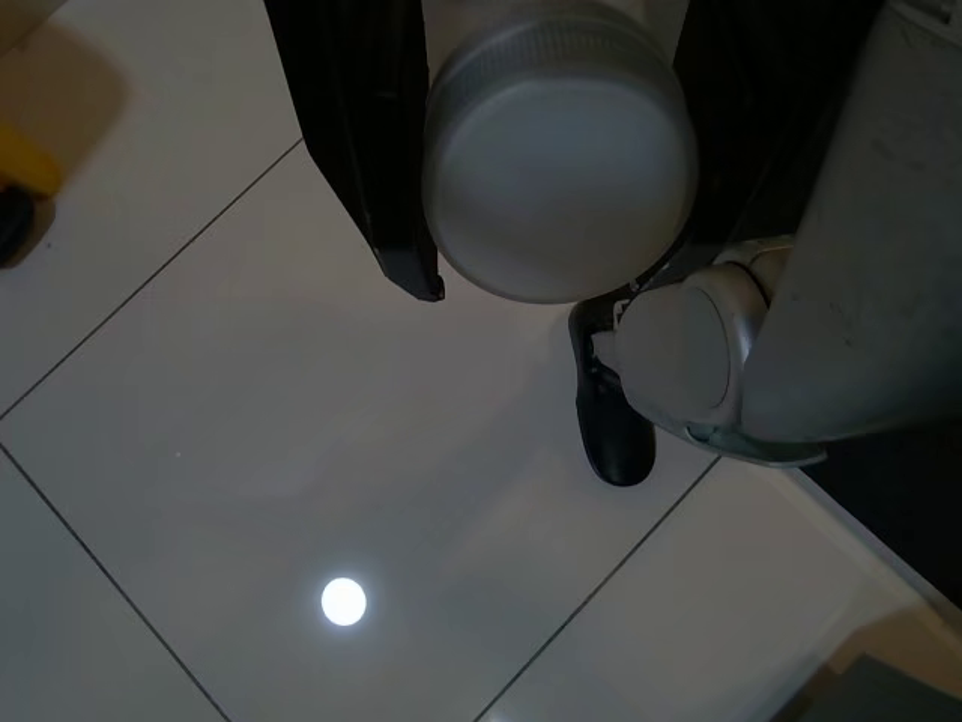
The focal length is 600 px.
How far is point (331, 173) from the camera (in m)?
0.07
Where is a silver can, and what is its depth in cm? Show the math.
Pixel: (558, 166)
Endpoints: (424, 151), (696, 151)
Size in pixels = 696 - 424 = 272 px
True size: about 3.4 cm
Depth = focal length * true size / size in pixels = 600 * 3.4 / 272 = 7.5 cm
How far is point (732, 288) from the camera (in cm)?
25.1
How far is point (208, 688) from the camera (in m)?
0.55
